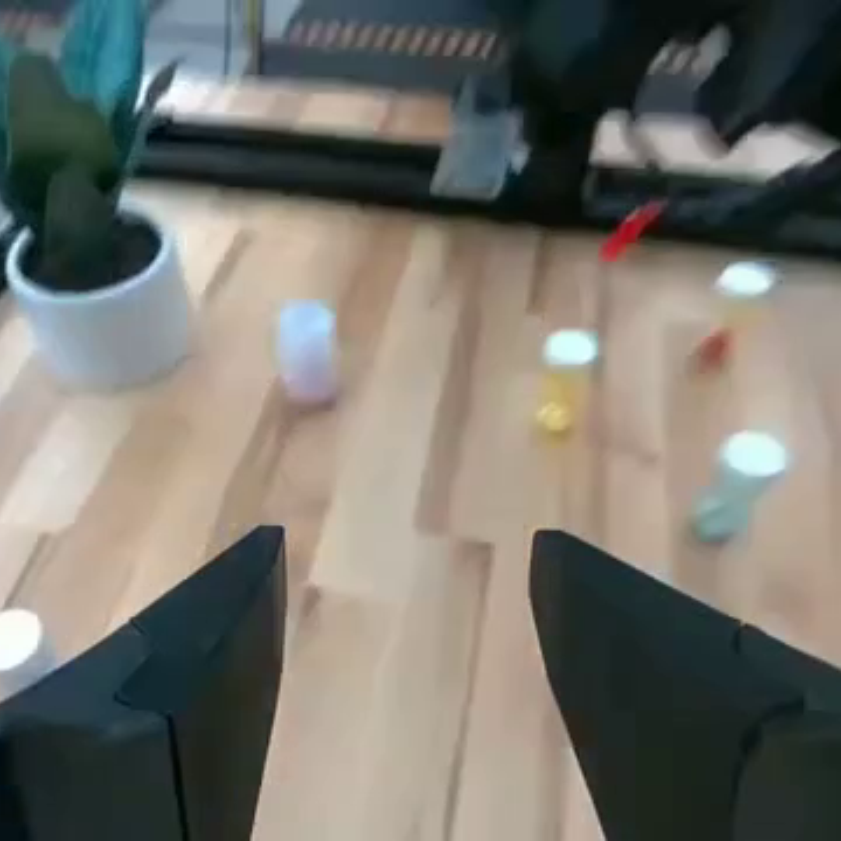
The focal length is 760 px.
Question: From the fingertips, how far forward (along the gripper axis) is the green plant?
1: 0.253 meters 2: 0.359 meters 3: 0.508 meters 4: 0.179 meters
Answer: 1

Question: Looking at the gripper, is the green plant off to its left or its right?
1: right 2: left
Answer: 2

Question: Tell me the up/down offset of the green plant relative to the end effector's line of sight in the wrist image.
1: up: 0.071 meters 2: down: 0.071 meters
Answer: 1

